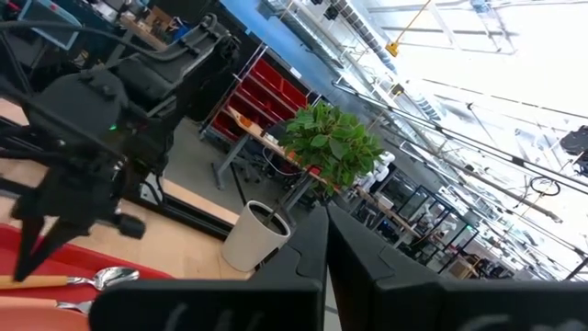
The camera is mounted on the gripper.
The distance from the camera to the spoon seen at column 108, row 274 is 44 centimetres.
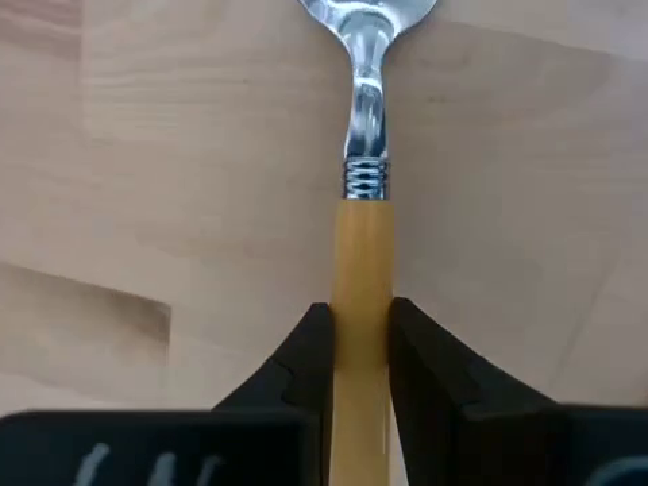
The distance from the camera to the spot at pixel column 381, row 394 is 9 centimetres.
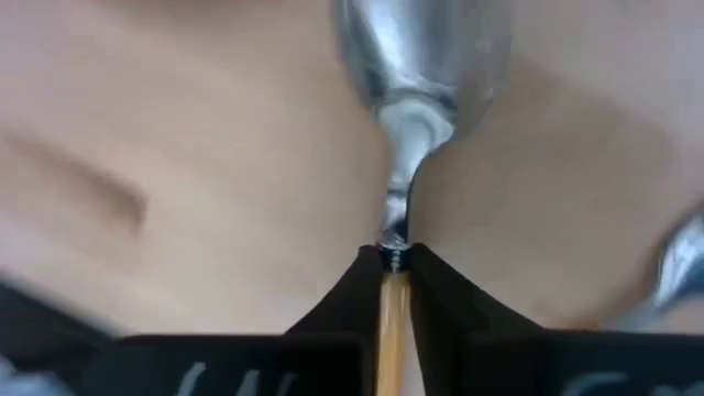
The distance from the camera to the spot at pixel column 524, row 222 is 10 centimetres.
